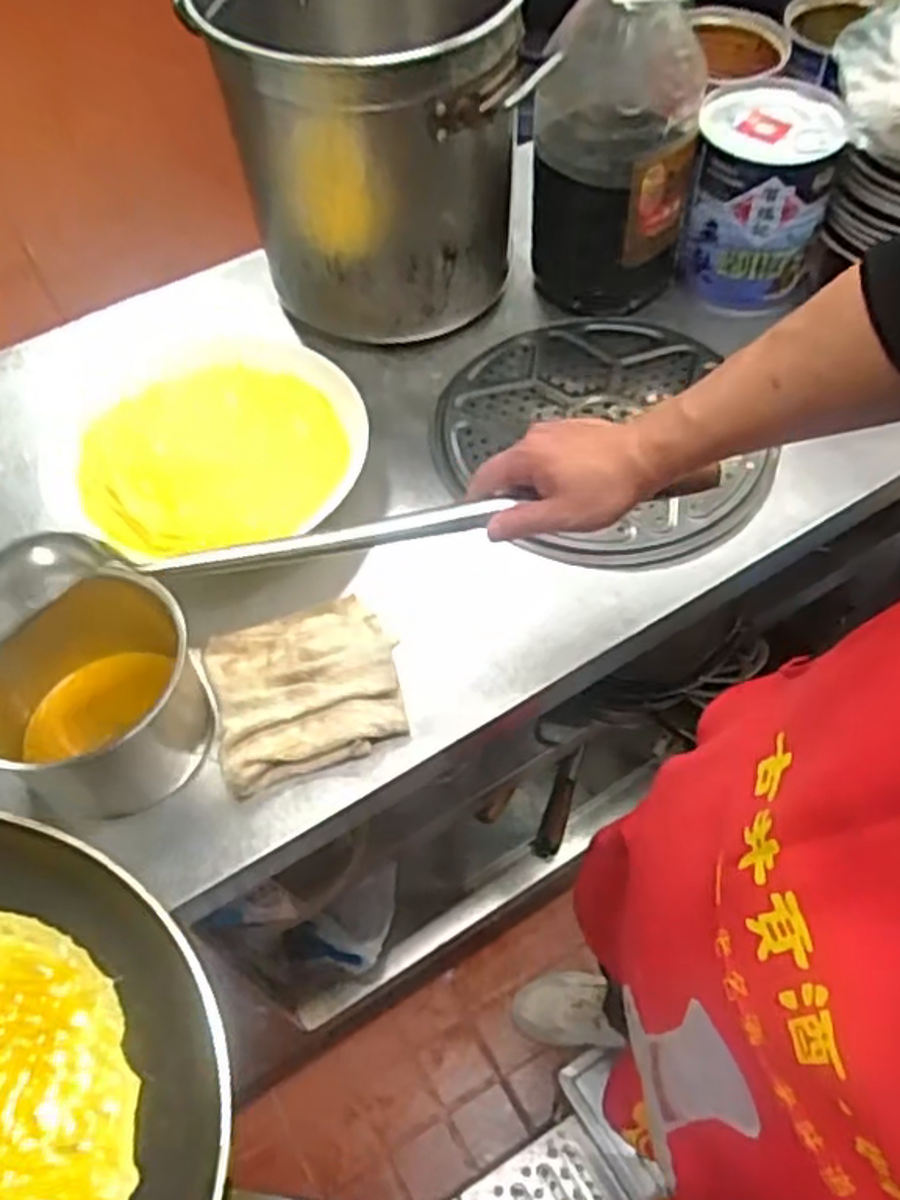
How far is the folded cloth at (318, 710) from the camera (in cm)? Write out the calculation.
Edges: (216, 747), (402, 689)
True size ≈ 16.4 cm
Apparent size = sqrt((402 - 216)^2 + (747 - 689)^2) = 195 px
Focal length ≈ 900 px
Distance from the camera = focal length * true size / apparent size = 900 * 16.4 / 195 = 75.7 cm
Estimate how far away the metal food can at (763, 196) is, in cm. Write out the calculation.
Edges: (781, 78), (745, 315)
True size ≈ 26.0 cm
Apparent size = sqrt((781 - 745)^2 + (315 - 78)^2) = 240 px
Distance from the camera = focal length * true size / apparent size = 900 * 26.0 / 240 = 97.5 cm
